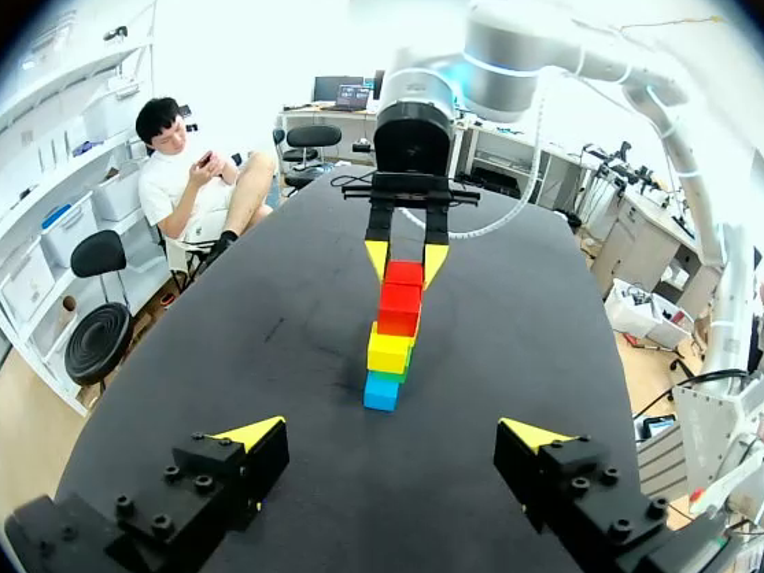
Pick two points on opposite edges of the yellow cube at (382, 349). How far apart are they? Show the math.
True size ≈ 3.2 cm
Opposite edges: (369, 345), (408, 357)
Size in the image = √((408 - 369)² + (357 - 345)²) = 41 px
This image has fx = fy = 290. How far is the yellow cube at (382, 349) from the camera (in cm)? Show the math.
Distance from the camera = focal length × true size / size in the image = 290 × 3.2 / 41 = 22.6 cm
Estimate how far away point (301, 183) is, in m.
1.299
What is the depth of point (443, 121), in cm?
20.4
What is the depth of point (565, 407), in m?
0.292
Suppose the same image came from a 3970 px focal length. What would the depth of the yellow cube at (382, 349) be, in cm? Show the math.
Distance from the camera = focal length × true size / size in the image = 3970 × 3.2 / 41 = 309.9 cm
